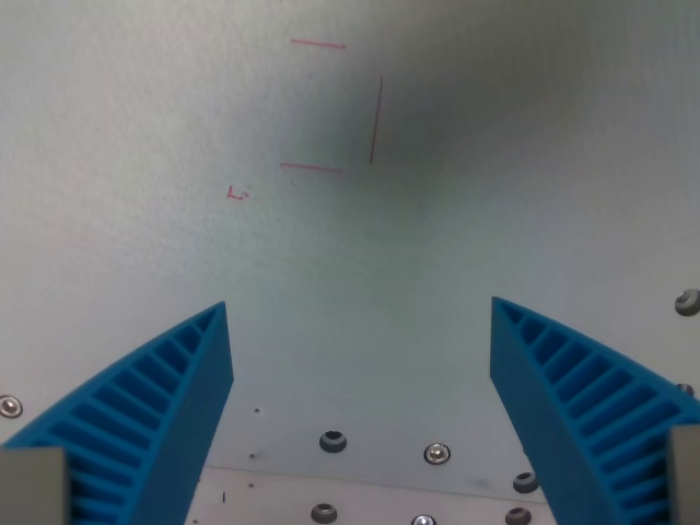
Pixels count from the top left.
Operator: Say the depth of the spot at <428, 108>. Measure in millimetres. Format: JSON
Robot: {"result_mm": 359}
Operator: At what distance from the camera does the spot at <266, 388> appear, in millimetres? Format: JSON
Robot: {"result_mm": 430}
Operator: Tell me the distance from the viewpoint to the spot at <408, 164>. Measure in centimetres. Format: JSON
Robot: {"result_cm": 37.1}
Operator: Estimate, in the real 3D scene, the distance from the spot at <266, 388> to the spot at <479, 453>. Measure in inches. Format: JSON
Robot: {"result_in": 5.9}
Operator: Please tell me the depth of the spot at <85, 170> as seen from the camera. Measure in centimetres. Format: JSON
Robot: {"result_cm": 37.3}
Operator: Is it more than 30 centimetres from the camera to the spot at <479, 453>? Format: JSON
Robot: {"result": true}
